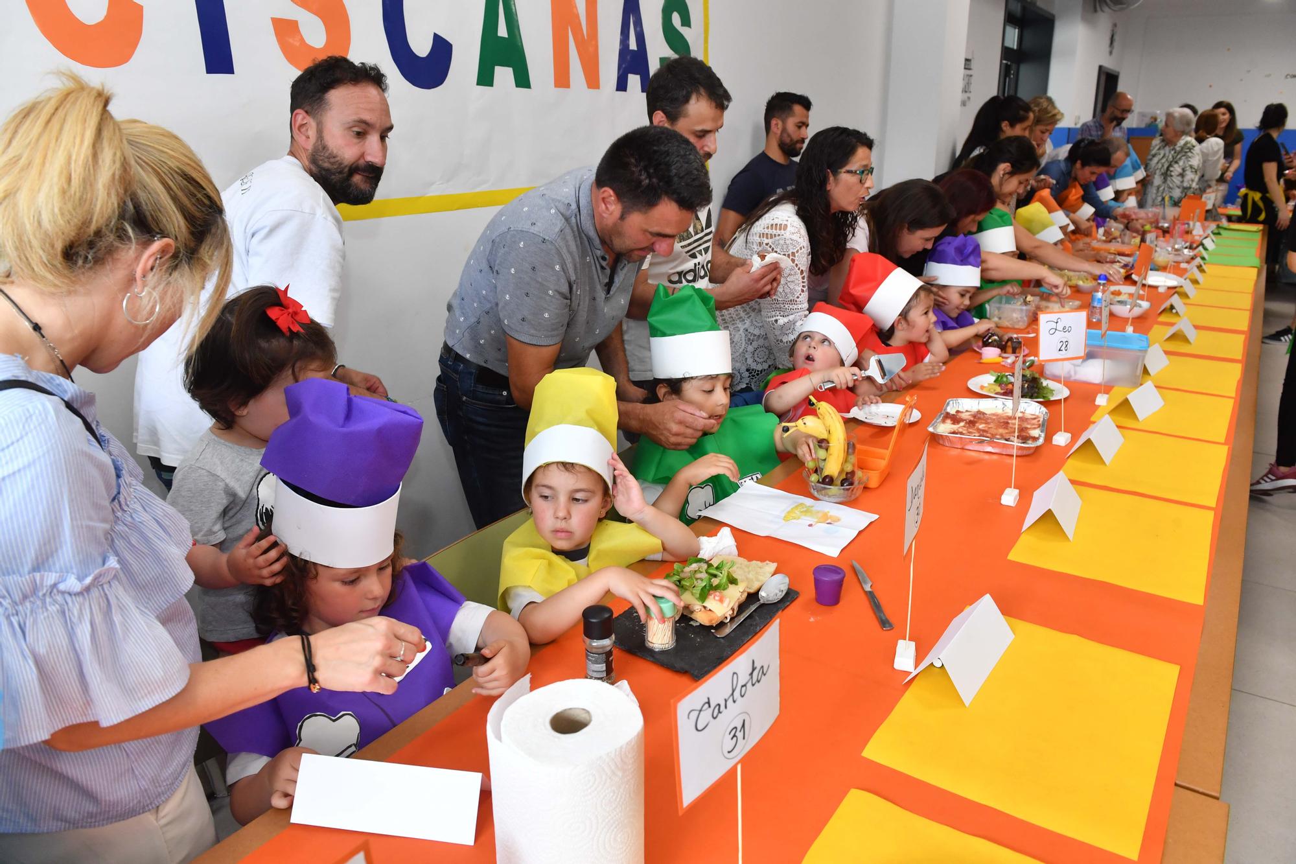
How long is the white name card at (x=387, y=798) in reality?
Options: 0.2 m | 0.7 m | 0.1 m | 0.4 m
-> 0.2 m
Judging by the image, how wide do you think the yellow paper placemat at (x=1043, y=734) is?
Options: 0.2 m | 0.4 m
-> 0.4 m
Please identify which of the white name card at (x=387, y=798) and the yellow chef hat at (x=571, y=422) is nearest the camera.
Options: the white name card | the yellow chef hat
-> the white name card
Find the true width of the purple chef hat at (x=342, y=444).
Options: 0.4 m | 0.7 m | 0.2 m | 1.4 m
-> 0.2 m
check: width of the yellow chef hat at (x=571, y=422) < 0.3 m?
Options: No | Yes
-> Yes
How far is the purple chef hat at (x=342, y=444) from where the picture was taken?
Options: 1.3 m | 2.5 m
-> 1.3 m
So how far away from us is the yellow paper placemat at (x=1043, y=734) in this picture?
Options: 1.2 m | 2.4 m
-> 1.2 m
